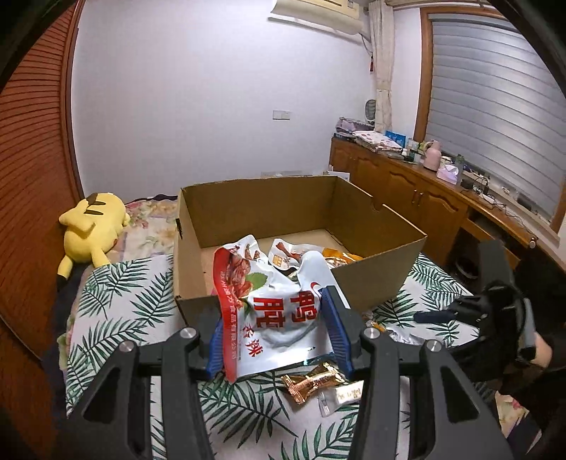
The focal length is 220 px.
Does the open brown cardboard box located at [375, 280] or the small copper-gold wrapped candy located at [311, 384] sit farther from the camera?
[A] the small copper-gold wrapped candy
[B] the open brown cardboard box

[B]

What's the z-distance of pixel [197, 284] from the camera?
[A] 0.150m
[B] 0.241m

[B]

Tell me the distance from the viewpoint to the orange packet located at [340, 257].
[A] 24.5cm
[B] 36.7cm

[B]

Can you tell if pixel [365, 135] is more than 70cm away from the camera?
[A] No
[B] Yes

[B]

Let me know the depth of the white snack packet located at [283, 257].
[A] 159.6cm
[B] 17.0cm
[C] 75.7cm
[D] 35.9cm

[D]

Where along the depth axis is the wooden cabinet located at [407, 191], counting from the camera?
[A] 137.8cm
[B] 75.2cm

[A]

